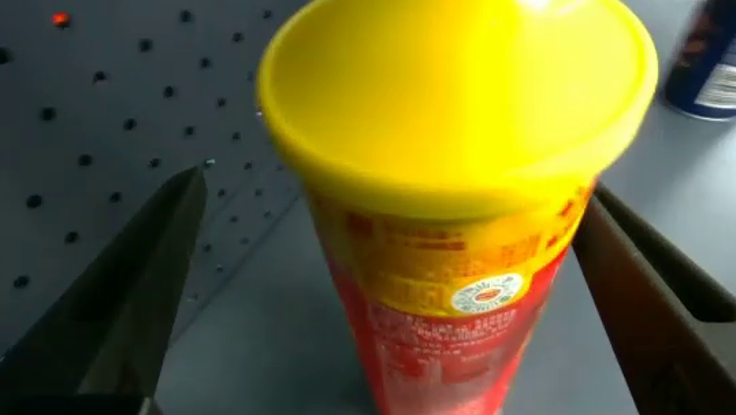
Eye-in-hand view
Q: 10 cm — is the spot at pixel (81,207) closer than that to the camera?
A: No.
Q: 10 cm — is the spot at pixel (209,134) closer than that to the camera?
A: No.
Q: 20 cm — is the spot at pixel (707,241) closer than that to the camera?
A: No.
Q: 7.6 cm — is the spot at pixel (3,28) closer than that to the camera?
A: No.
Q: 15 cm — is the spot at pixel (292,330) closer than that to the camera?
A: No.
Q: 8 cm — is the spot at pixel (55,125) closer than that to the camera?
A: No.
